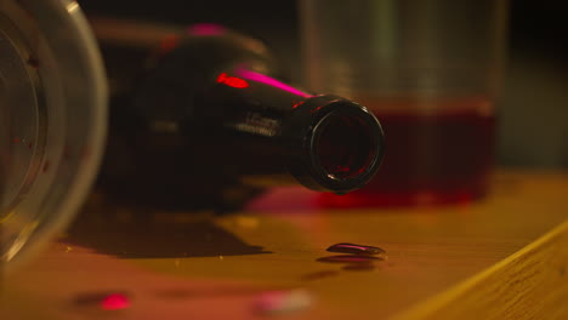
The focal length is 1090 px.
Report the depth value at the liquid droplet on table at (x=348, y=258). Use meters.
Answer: Close to 0.303 meters.
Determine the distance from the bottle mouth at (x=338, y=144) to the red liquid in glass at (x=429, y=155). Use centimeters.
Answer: Roughly 10.4 centimeters.
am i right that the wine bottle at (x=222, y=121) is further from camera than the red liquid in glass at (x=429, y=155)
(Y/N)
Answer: N
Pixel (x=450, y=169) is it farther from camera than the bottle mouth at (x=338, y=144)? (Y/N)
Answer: Y
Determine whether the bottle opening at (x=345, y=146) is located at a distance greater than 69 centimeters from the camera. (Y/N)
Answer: N
